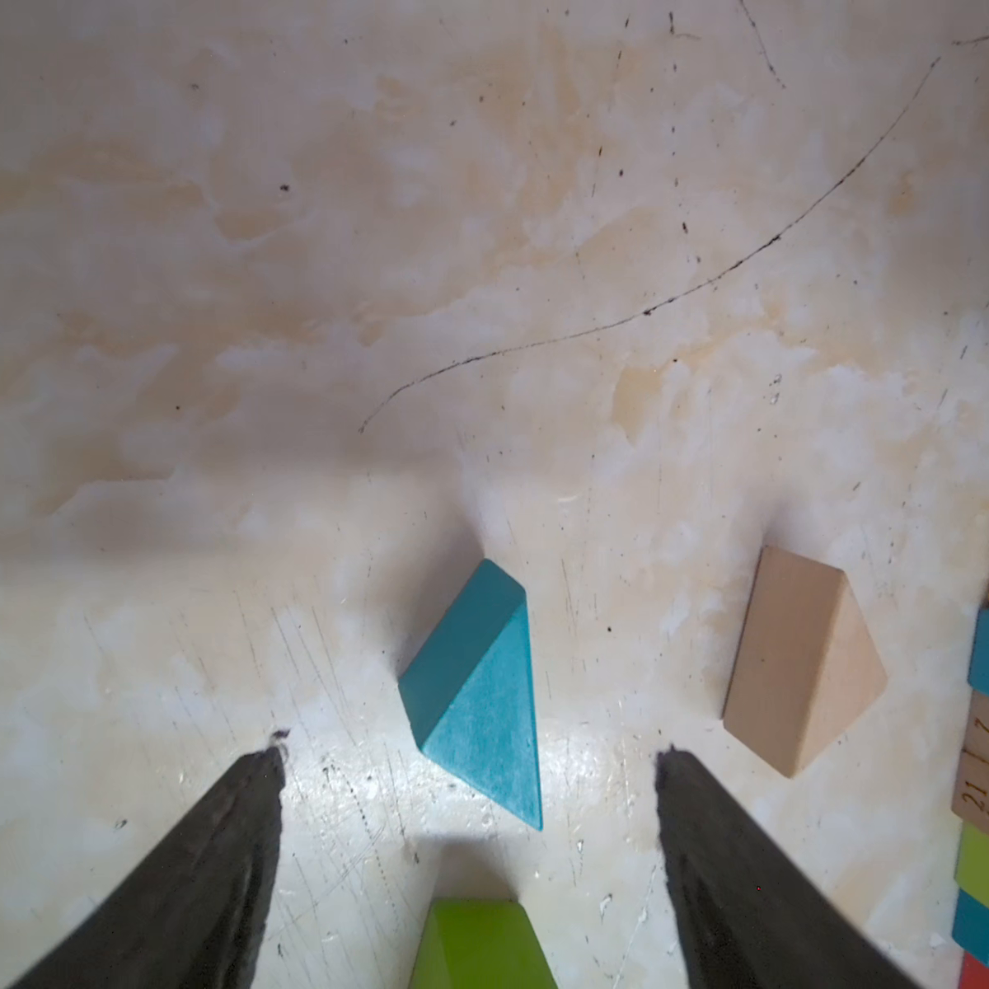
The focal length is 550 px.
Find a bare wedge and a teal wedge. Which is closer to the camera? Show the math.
Bare wedge: at (800, 659), depth ≈ 15.9 cm
Teal wedge: at (473, 694), depth ≈ 12.3 cm
Depths: 12.3 < 15.9
Answer: teal wedge
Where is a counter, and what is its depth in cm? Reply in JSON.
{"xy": [2, 256], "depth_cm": 11.2}
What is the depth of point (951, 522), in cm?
20.2
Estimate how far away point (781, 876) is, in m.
0.07
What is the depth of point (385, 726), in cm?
14.8
